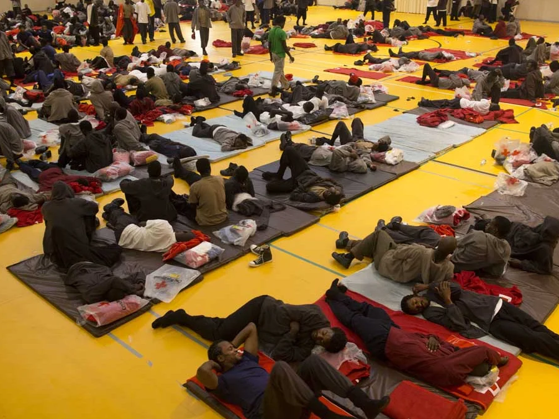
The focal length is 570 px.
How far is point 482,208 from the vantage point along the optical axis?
386 inches

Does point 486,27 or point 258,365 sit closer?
point 258,365

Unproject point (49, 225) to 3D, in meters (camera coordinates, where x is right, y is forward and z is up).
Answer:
(-3.31, 8.08, -0.23)

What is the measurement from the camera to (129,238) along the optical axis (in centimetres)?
863

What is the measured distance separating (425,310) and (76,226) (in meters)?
4.96

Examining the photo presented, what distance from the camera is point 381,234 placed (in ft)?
26.7

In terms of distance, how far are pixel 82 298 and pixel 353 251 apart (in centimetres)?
387

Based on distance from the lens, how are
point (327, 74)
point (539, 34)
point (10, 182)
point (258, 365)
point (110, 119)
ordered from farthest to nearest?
1. point (539, 34)
2. point (327, 74)
3. point (110, 119)
4. point (10, 182)
5. point (258, 365)

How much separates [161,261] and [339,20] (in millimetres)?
21591

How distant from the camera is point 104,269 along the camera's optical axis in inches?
303

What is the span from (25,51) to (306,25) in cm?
1417

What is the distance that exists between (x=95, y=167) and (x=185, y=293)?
494 cm

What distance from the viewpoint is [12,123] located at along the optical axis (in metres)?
13.1

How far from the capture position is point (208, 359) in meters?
6.53

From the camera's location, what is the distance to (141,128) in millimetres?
13144

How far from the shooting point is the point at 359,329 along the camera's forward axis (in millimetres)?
6638

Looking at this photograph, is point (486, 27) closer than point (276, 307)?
No

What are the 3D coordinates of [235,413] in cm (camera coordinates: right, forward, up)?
(-45, 574, -207)

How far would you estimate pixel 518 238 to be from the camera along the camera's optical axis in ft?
27.3

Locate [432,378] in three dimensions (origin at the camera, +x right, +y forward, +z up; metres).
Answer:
(1.62, 6.02, -1.80)

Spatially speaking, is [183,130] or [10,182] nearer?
[10,182]

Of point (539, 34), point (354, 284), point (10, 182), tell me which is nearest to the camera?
point (354, 284)

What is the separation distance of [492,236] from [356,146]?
4938 mm
